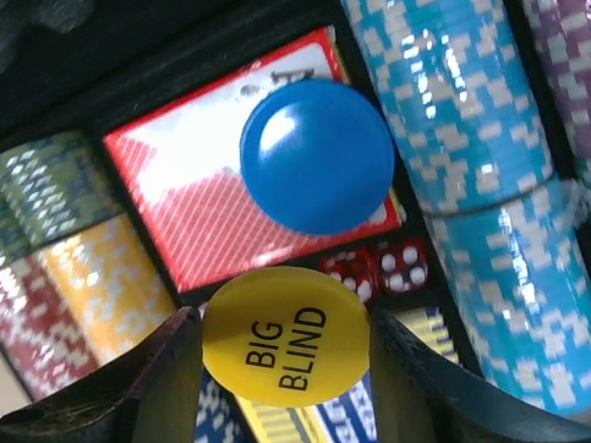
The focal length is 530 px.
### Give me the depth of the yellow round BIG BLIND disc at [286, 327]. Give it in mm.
It's 145 mm away.

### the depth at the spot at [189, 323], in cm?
12.6 cm, roughly.

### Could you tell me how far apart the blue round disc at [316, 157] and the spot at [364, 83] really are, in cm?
Around 2.6 cm.

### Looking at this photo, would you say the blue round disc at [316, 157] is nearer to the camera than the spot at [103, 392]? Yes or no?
No

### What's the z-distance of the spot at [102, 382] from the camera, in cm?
Its depth is about 8.9 cm.

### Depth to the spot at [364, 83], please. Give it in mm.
It's roughly 160 mm from the lens.

